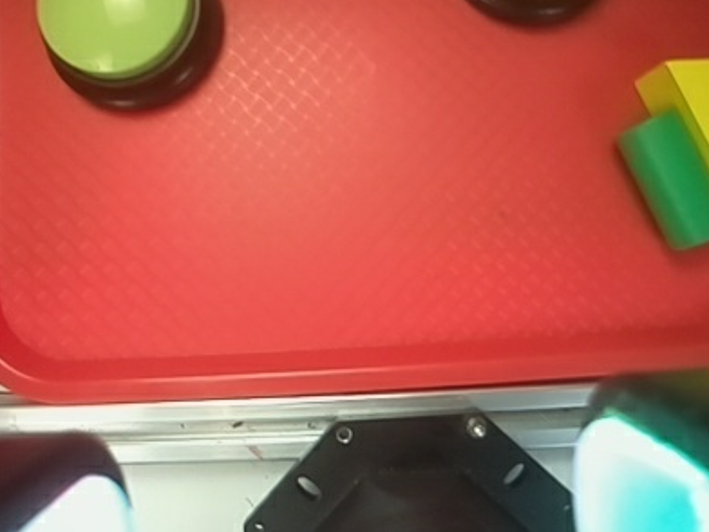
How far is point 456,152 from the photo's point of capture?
0.970ft

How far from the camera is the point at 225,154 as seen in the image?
0.966ft

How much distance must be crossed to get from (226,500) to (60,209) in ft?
0.546

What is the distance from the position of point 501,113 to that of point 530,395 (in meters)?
0.141

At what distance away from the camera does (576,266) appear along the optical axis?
295mm

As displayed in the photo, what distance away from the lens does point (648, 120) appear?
27.1cm

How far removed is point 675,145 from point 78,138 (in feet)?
0.946

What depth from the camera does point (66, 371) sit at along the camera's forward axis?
11.25 inches

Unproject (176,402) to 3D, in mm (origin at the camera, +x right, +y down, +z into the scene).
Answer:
(-89, 68, 297)

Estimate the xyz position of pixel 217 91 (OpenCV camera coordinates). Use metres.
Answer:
(-0.068, -0.087, 0.295)

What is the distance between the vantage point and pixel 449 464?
27.0 cm

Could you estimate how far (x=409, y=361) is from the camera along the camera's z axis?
0.953 ft

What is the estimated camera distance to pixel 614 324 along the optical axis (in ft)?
0.969

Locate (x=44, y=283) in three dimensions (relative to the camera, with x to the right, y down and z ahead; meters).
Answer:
(-0.154, 0.009, 0.293)

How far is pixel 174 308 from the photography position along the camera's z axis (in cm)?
29.3

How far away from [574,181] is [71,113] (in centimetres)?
25.4

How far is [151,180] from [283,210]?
0.067m

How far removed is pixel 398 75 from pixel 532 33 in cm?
7.2
